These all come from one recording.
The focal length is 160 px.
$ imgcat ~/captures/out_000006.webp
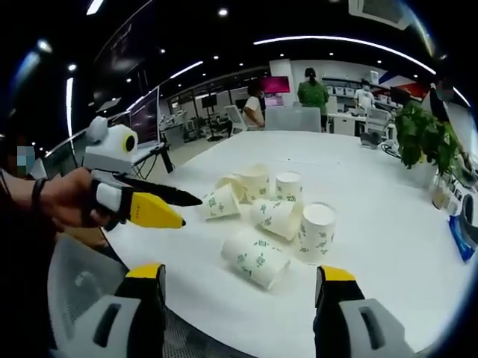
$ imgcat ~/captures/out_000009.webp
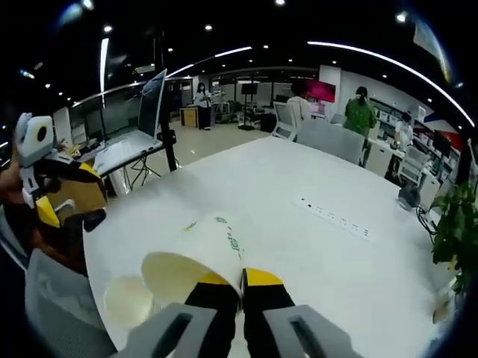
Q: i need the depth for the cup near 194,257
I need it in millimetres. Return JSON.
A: {"value_mm": 77}
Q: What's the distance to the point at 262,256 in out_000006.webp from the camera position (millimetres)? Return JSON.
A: {"value_mm": 198}
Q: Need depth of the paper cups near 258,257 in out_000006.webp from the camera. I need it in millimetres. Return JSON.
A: {"value_mm": 198}
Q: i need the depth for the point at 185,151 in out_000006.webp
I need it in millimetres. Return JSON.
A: {"value_mm": 3935}
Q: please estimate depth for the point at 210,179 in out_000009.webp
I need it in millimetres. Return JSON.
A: {"value_mm": 560}
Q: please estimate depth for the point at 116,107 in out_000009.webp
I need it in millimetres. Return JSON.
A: {"value_mm": 3570}
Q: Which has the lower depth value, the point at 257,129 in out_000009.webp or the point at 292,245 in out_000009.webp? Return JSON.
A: {"value": "point at 292,245 in out_000009.webp"}
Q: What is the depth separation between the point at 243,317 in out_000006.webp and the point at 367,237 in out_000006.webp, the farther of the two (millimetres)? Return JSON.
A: {"value_mm": 60}
